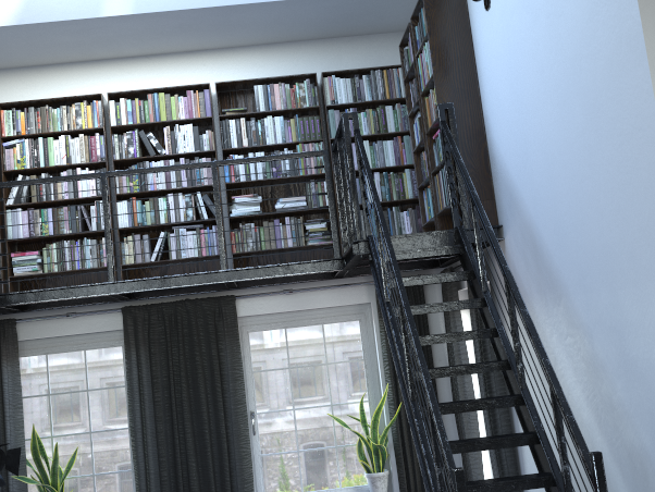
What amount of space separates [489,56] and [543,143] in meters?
1.11

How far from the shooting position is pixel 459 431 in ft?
25.4

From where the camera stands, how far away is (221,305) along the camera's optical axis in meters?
7.97

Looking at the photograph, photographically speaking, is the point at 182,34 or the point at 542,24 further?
the point at 182,34

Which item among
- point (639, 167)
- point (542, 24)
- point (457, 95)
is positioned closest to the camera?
point (639, 167)

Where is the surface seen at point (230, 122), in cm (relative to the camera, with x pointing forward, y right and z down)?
(798, -81, -103)

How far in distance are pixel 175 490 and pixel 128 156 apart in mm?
2722

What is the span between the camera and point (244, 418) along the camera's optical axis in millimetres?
7904

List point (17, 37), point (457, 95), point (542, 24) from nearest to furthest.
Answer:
point (542, 24)
point (457, 95)
point (17, 37)

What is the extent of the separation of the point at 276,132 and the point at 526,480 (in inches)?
165

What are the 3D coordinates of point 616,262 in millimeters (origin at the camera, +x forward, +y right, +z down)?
(4258, 1261, 71)

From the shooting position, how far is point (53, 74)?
26.9 ft

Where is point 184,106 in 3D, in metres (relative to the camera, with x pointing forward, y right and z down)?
(7.97, -1.20, -1.17)

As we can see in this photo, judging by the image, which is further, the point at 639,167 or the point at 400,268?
the point at 400,268

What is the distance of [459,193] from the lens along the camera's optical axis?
5.97 metres

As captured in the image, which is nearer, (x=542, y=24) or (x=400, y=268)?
(x=542, y=24)

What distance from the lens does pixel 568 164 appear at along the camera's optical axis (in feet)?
15.5

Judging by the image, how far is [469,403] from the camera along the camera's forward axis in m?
4.97

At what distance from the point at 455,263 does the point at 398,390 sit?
1.13 metres

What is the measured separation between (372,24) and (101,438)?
414 centimetres

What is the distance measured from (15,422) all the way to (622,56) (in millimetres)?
5779

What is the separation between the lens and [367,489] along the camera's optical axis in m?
8.09

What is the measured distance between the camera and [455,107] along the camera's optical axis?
20.6ft
